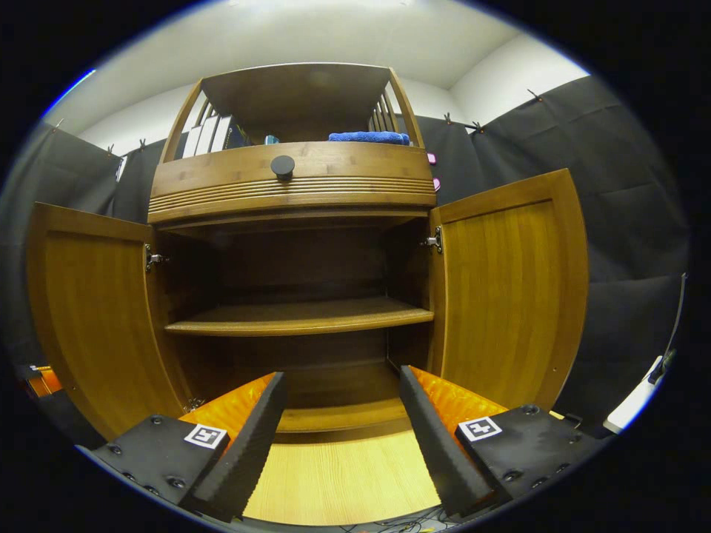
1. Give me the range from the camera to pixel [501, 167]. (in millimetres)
About 1053 millimetres.
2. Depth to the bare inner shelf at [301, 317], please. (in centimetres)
About 49.4 centimetres.
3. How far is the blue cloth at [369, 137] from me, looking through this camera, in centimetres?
About 45.9 centimetres.
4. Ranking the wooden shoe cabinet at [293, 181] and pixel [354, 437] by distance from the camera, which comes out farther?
Pixel [354, 437].
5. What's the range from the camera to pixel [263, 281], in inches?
About 30.8 inches.
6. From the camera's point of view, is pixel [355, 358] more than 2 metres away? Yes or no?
No.
